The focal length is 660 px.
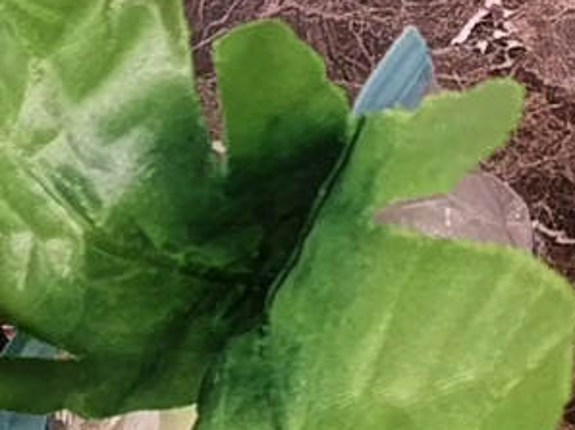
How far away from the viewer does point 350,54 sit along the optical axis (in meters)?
0.36

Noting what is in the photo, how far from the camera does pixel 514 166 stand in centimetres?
28.5

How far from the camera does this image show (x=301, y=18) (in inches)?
15.27

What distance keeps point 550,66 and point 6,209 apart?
265mm

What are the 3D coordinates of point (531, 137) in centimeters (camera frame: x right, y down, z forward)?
(11.1, -3.5, 28.5)

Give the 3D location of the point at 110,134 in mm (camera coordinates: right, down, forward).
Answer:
(-26, -12, 96)

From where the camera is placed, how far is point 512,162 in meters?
0.29

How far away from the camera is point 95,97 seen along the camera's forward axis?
0.318ft

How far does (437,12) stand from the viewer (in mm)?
338

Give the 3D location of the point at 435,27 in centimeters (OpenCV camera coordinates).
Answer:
(7.9, -9.8, 33.4)

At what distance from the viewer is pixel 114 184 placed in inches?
3.84

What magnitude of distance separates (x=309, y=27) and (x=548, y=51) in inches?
5.69

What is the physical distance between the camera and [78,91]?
0.10m

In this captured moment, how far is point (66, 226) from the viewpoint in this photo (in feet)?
0.33
